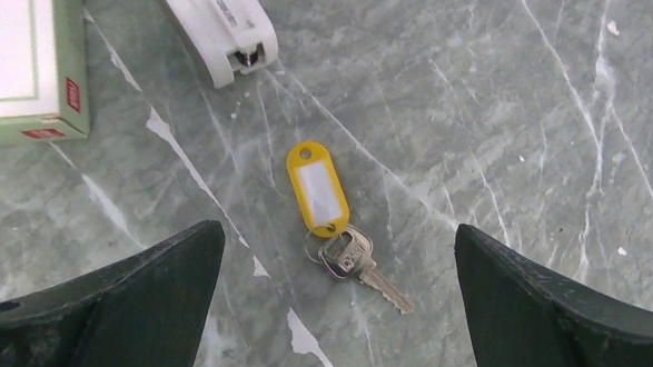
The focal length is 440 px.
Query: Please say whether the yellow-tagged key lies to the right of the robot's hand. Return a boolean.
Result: False
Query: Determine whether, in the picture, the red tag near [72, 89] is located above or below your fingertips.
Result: Above
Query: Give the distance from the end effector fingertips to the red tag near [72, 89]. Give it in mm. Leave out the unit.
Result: 139
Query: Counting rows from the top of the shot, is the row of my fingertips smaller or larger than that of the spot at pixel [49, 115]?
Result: Larger
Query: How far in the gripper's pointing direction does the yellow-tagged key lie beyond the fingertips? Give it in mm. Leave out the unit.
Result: 60
